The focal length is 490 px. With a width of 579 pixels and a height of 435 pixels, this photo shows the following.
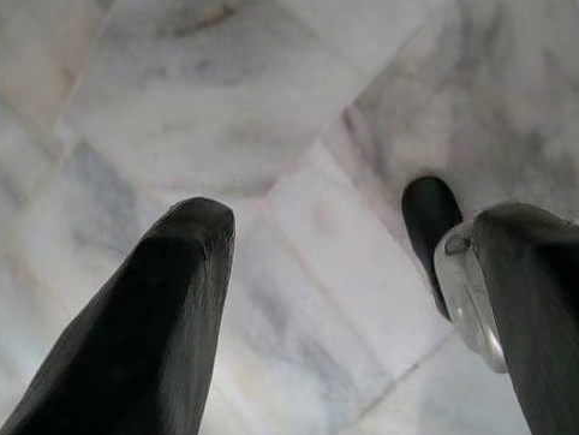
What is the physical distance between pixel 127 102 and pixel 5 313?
0.370 meters

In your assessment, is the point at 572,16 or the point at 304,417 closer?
the point at 572,16

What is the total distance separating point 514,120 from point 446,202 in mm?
137

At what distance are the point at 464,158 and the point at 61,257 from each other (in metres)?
0.582

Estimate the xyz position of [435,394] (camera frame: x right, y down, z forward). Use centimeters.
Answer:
(20.2, 24.4, 67.6)

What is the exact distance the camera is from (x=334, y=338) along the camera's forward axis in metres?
0.685

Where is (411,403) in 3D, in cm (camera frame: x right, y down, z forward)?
(17.0, 25.7, 68.4)

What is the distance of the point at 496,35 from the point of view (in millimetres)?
585

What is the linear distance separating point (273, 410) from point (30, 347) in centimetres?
37.5

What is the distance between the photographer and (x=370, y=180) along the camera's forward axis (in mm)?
641

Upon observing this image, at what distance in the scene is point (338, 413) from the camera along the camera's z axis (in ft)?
2.309

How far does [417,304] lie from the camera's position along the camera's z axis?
65.8cm

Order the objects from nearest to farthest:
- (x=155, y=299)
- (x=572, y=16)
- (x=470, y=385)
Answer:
(x=155, y=299)
(x=572, y=16)
(x=470, y=385)

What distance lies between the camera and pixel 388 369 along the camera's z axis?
2.233ft

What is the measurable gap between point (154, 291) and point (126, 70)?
671 mm

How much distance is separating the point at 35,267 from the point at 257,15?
483 mm

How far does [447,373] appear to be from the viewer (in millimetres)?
668

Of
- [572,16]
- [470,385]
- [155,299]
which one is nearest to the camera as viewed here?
[155,299]

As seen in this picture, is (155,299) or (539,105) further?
(539,105)

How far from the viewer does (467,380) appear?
2.184ft

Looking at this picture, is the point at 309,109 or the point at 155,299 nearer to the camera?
the point at 155,299

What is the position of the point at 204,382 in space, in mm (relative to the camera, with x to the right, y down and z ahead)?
(-14, 27, 83)

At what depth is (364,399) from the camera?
0.694m
